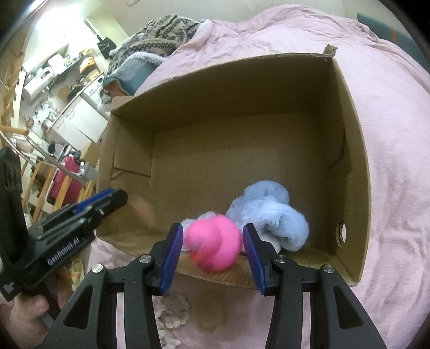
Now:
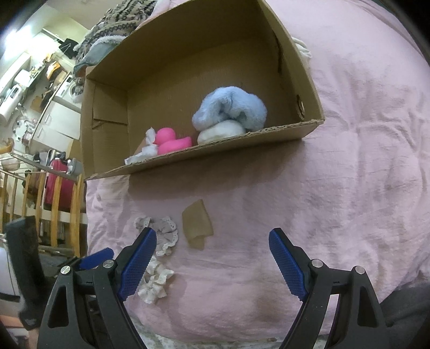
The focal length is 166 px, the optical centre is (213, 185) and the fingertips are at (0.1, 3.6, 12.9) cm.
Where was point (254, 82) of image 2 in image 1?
[300, 173]
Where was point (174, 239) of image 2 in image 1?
[185, 317]
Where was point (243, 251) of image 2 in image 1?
[248, 342]
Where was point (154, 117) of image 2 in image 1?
[181, 180]
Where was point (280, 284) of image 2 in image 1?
out of view
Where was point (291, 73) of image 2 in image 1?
[349, 195]
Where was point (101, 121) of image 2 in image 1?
[121, 170]
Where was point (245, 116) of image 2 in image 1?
[288, 241]
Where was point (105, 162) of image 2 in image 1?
[120, 221]
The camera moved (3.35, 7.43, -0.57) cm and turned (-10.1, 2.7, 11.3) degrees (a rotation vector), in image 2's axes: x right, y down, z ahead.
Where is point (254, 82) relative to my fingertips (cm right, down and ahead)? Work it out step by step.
Match in image 1: (300, 173)
Lens distortion: too large to triangulate
Depth ~ 18.0 cm
Right of the camera ~ 5.4 cm
Down from the camera ~ -13.4 cm
Offset = (right, down, depth) - fingertips = (5.4, -13.4, 18.0) - (0.1, 3.6, 12.9) = (5.3, -17.0, 5.1) cm
Between the fingers? no
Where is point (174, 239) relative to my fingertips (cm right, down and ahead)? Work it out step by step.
Match in image 1: (185, 317)
Lens distortion: too large to triangulate
Depth ~ 18.9 cm
Right of the camera ~ -4.7 cm
Down from the camera ~ 6.5 cm
Offset = (right, down, depth) - fingertips = (-4.7, 6.5, 18.9) - (0.1, 3.6, 12.9) = (-4.8, 2.9, 6.0) cm
Between the fingers? no
